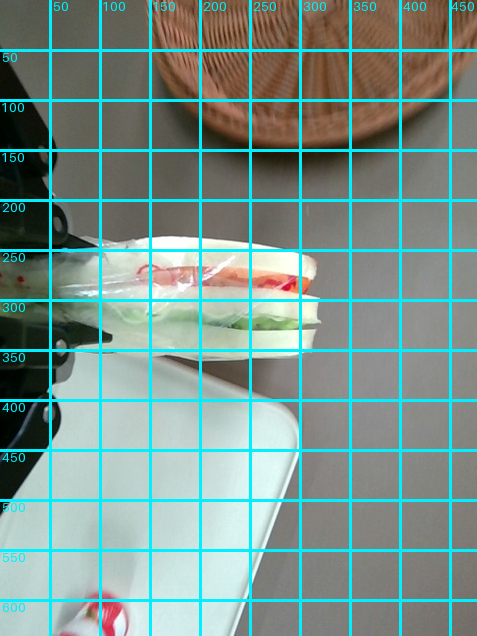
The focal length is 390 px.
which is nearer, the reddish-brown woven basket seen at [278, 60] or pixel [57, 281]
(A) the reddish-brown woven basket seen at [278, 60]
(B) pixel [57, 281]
(B)
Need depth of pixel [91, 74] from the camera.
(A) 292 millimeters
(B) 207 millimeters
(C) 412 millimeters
(C)
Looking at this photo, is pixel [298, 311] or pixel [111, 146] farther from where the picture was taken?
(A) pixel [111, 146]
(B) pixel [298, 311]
(A)
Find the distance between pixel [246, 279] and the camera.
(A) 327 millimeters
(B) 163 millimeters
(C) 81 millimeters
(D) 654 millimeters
(B)
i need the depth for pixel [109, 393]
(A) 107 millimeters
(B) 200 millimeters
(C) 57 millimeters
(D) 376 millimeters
(D)
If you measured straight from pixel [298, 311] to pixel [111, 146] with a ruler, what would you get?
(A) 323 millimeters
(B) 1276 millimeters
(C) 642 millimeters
(A)
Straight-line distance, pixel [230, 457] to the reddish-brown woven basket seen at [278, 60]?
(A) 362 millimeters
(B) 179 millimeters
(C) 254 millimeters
(A)
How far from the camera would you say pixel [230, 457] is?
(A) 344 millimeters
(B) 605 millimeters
(A)
